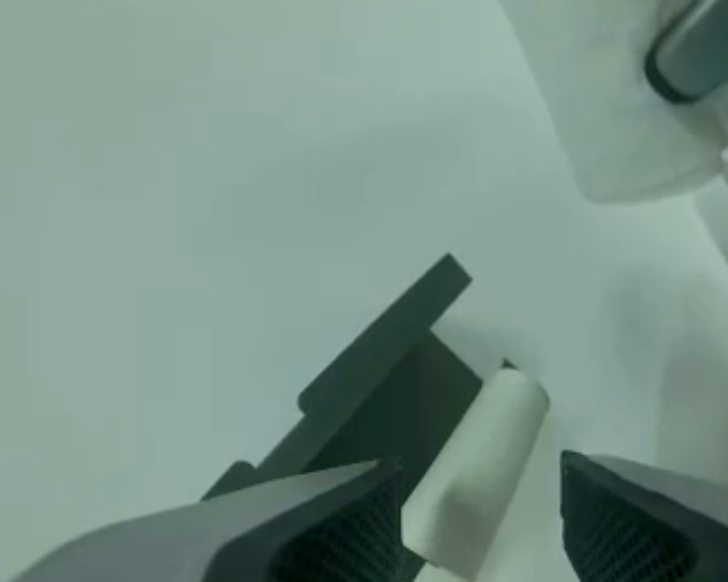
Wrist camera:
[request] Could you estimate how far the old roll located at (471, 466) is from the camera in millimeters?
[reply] 153
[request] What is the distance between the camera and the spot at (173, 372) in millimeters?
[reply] 209
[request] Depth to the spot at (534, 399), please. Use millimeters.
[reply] 171
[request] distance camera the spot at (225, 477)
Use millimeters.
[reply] 193
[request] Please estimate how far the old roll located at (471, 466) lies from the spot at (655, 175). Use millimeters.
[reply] 165
